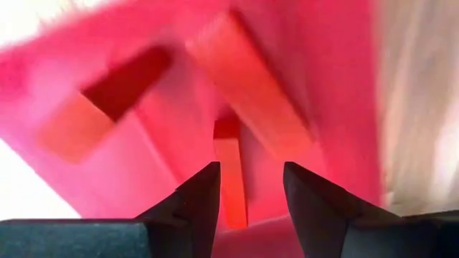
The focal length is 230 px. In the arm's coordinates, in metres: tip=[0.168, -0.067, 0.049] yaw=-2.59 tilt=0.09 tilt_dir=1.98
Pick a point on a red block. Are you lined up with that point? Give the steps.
Red block: pixel (224, 52)
Going straight down, the gripper lands at: (248, 130)
Error right in the picture ≈ -0.014 m
Error up in the picture ≈ 0.051 m
Picture right, in the arm's axes = (cos(yaw), sin(yaw)) = (cos(-2.59), sin(-2.59)) = (-0.852, -0.524)
Picture up, in the arm's axes = (-sin(yaw), cos(yaw)) = (0.524, -0.852)
Move = error right × picture right + error up × picture up = -0.014 × (-0.852, -0.524) + 0.051 × (0.524, -0.852) = (0.039, -0.036) m
Target = tip + move = (0.168, -0.067) + (0.039, -0.036) = (0.207, -0.103) m
Length of the move = √(0.039² + (-0.036)²) = 0.053 m
Lined up (within 0.02 m)? 0.053 ≥ 0.02, so no
